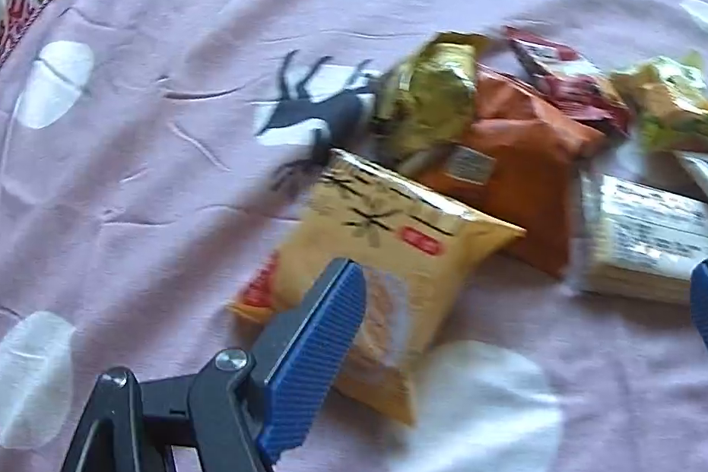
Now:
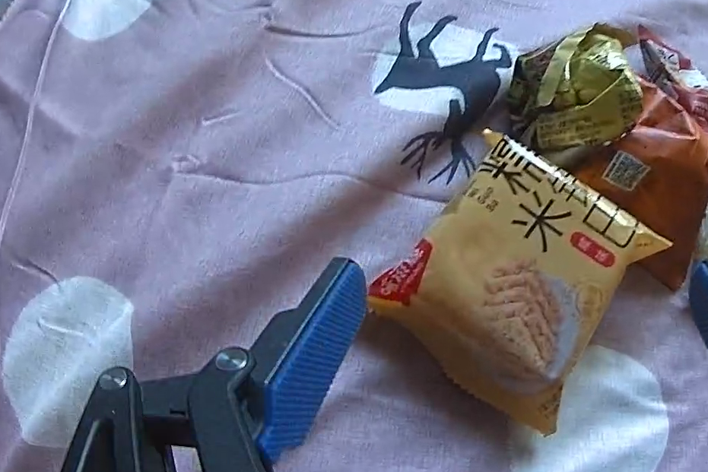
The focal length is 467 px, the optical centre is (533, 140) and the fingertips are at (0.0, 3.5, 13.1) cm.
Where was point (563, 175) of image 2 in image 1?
[393, 177]
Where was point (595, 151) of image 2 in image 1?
[443, 152]
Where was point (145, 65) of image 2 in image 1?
[79, 142]
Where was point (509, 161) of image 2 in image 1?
[339, 170]
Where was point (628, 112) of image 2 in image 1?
[463, 107]
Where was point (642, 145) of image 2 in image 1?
[481, 137]
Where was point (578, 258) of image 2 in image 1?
[407, 251]
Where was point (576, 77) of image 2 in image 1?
[415, 86]
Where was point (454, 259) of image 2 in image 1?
[298, 262]
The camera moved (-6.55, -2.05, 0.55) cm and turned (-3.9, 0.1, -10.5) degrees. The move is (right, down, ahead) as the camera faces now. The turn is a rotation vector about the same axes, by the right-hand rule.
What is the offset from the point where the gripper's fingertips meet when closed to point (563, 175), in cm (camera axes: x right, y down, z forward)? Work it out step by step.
Same point in image 1: (393, 177)
Lens distortion: small
Corrected for the turn = (393, 177) rotated by (3.9, -0.1, 10.5) degrees = (391, 119)
Shift in x = 391 - 563 = -172 px
Pixels from centre = 391 - 533 = -142 px
Depth = (focal length * move right - pixels from centre * move ahead) / shift = (467 * (-6.55) - (-142) * 0.55) / (-172) = (-3058.85 - (-78.1)) / (-172) = -2980.75 / (-172) = 17.3 cm
Right of the camera = (x - centre x) * depth / focal length = (563 - 533) * 17.3 / 467 = 1.1 cm
Down from the camera = (y - centre y) * depth / focal length = (175 - 140) * 17.3 / 467 = 1.3 cm
Offset = (right, down, depth) - fingertips = (1.1, 1.3, 17.3) - (0.0, 3.5, 13.1) = (1.1, -2.2, 4.2) cm
Between the fingers? no
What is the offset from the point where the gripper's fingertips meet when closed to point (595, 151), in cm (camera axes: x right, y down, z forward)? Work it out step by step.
Same point in image 1: (443, 152)
Lens distortion: small
Corrected for the turn = (443, 152) rotated by (3.9, -0.1, 10.5) degrees = (444, 104)
Shift in x = 444 - 595 = -151 px
Pixels from centre = 444 - 533 = -89 px
Depth = (focal length * move right - pixels from centre * move ahead) / shift = (467 * (-6.55) - (-89) * 0.55) / (-151) = (-3058.85 - (-48.95)) / (-151) = -3009.9 / (-151) = 19.9 cm
Right of the camera = (x - centre x) * depth / focal length = (595 - 533) * 19.9 / 467 = 2.6 cm
Down from the camera = (y - centre y) * depth / focal length = (151 - 140) * 19.9 / 467 = 0.5 cm
Offset = (right, down, depth) - fingertips = (2.6, 0.5, 19.9) - (0.0, 3.5, 13.1) = (2.6, -3.0, 6.8) cm
Between the fingers? no
